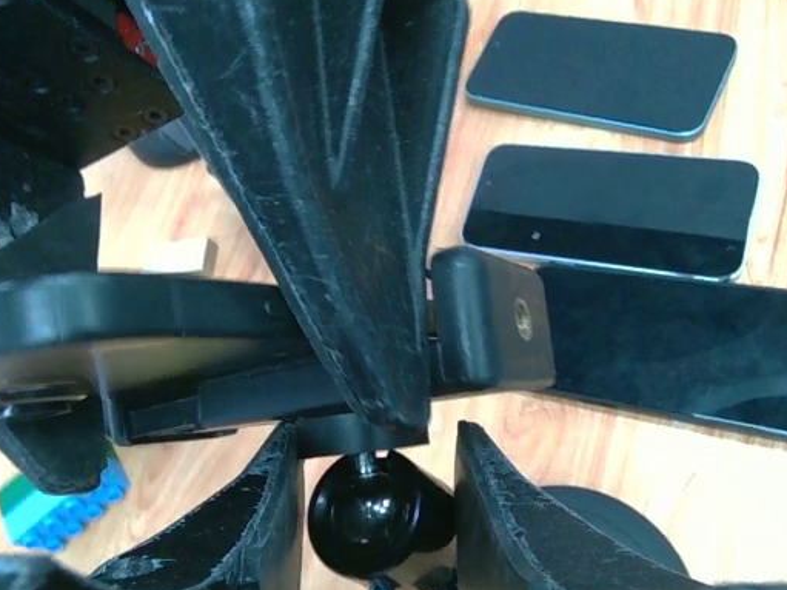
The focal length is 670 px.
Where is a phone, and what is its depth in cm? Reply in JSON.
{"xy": [586, 71], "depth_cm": 39.3}
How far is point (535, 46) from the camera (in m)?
0.41
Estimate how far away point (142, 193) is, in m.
0.50
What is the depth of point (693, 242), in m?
0.33
